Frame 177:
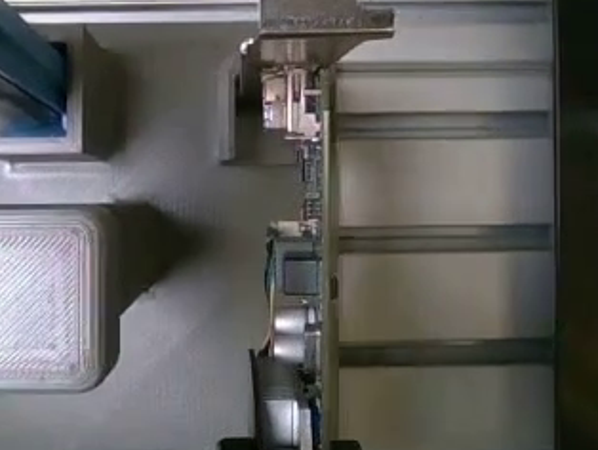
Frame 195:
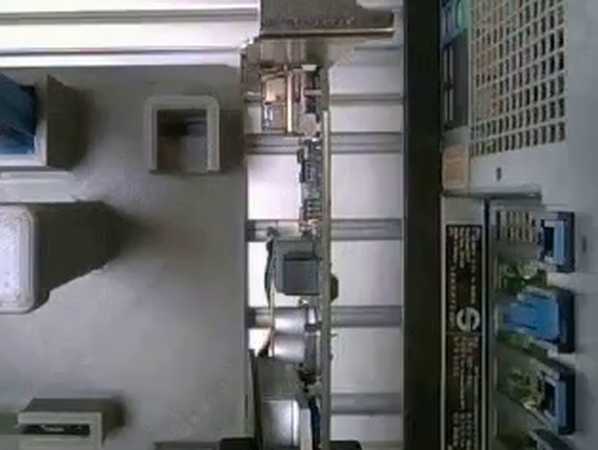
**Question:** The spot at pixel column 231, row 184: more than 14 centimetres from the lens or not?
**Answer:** Yes

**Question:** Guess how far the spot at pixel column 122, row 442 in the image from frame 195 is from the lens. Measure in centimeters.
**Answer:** Roughly 33.0 centimetres

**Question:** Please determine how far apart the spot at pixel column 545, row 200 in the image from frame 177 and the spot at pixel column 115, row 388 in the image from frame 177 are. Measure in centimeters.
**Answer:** Roughly 15.9 centimetres

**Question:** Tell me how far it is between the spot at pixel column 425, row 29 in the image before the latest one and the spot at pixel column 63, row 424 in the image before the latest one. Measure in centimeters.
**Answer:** Roughly 18.2 centimetres

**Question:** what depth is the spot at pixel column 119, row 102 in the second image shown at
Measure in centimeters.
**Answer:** Roughly 32.9 centimetres

